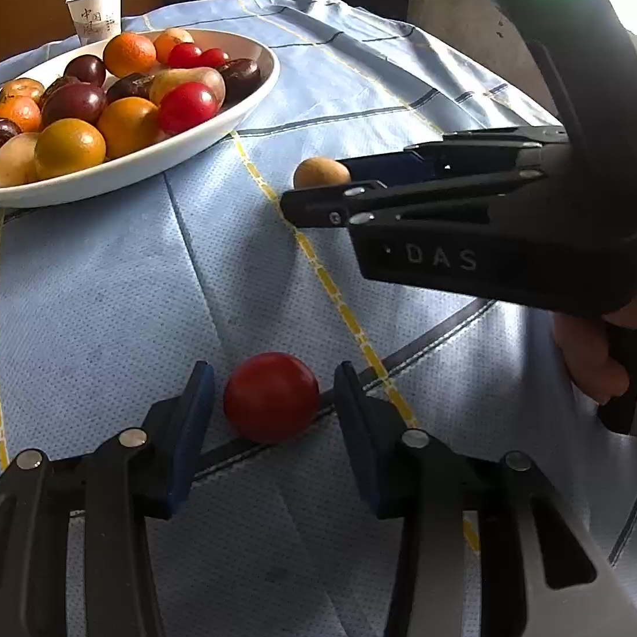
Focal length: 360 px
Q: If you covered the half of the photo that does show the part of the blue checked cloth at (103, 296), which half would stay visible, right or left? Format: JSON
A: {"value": "right"}
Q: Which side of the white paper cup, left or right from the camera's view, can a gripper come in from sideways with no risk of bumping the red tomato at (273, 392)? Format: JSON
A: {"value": "left"}
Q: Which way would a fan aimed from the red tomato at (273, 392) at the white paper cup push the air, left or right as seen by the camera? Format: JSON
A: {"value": "left"}
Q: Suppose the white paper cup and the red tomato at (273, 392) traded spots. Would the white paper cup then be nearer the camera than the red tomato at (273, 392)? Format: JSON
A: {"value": "yes"}
